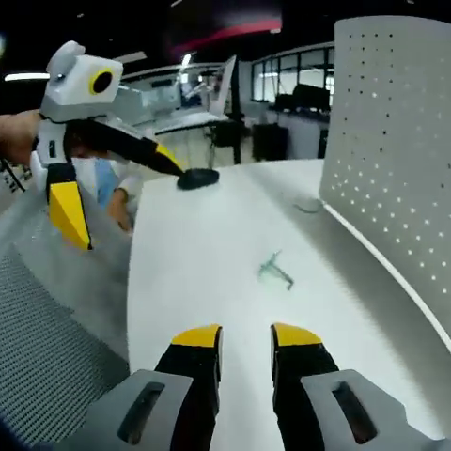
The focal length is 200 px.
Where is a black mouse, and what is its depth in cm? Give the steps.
Position in the image: (193, 178)
Opposite edges: (176, 182), (218, 174)
Span in the image = √((218 − 176)² + (182 − 174)²) = 43 px
True span ≈ 9.6 cm
Distance from the camera = focal length × true span ÷ span in the image = 200 × 9.6 ÷ 43 = 44.7 cm
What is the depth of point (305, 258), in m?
0.266
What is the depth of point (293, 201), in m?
0.385
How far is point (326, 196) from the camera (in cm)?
35.8
